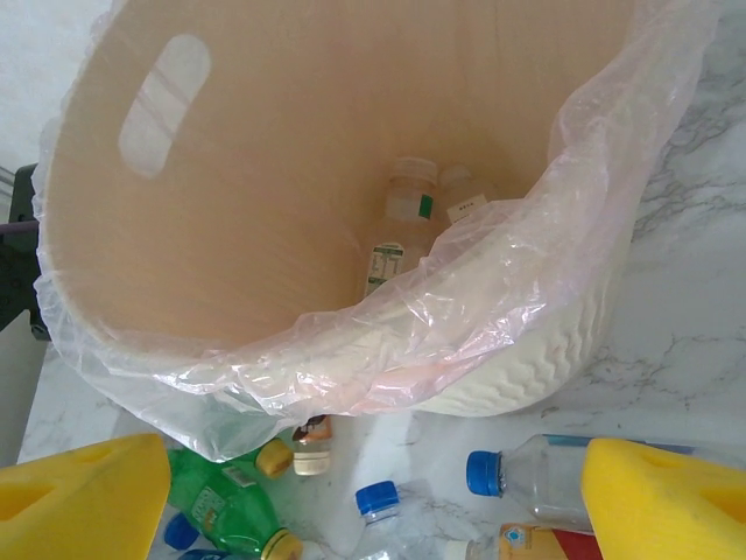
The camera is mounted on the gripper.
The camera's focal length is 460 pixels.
1. Suppose this picture is shown in an ordinary, unmirrored preview. Does the green bottle seen at x=222, y=501 appear on the right or left side of the white-capped bottle seen at x=402, y=238?
left
2. An arrow in the image starts at the blue cap seen at x=379, y=496 and ends at the green bottle seen at x=222, y=501. Ignoring vertical movement, which way does it point, left or right?
left
